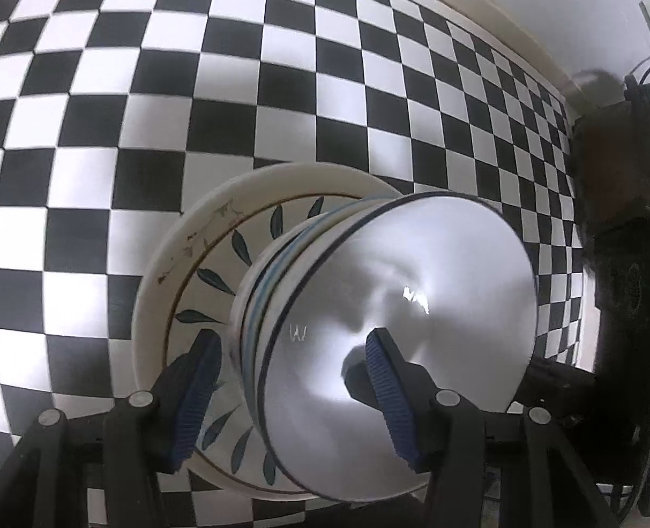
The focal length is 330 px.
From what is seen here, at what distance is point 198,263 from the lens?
145 mm

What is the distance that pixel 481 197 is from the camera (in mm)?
298

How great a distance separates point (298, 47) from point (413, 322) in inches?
8.47

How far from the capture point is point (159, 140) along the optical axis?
175mm

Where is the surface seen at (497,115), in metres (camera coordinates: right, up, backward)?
(0.210, 0.170, -0.321)

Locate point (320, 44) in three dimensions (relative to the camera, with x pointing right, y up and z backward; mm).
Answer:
(0, 178, -223)

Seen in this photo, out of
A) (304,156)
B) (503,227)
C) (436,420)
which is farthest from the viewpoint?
(304,156)

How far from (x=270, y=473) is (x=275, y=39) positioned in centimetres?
30.3

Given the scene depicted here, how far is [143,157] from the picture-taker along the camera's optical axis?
0.171 metres

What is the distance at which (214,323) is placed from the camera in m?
0.159

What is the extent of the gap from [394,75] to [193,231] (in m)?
0.227

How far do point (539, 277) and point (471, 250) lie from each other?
1.031ft

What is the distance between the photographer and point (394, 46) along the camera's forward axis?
10.08 inches

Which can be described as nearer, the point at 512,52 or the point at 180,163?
the point at 180,163

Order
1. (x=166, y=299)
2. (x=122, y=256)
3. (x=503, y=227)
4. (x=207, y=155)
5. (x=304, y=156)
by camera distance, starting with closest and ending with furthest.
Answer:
(x=503, y=227) → (x=166, y=299) → (x=122, y=256) → (x=207, y=155) → (x=304, y=156)

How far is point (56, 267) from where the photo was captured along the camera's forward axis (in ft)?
0.484

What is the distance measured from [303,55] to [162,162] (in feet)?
0.453

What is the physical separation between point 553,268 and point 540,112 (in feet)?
0.769

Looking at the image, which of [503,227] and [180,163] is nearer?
[503,227]

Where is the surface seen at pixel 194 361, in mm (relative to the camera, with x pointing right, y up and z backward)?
(-42, -33, -98)

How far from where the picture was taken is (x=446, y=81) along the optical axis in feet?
0.933

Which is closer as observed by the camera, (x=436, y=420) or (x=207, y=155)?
(x=436, y=420)

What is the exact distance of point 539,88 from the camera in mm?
391
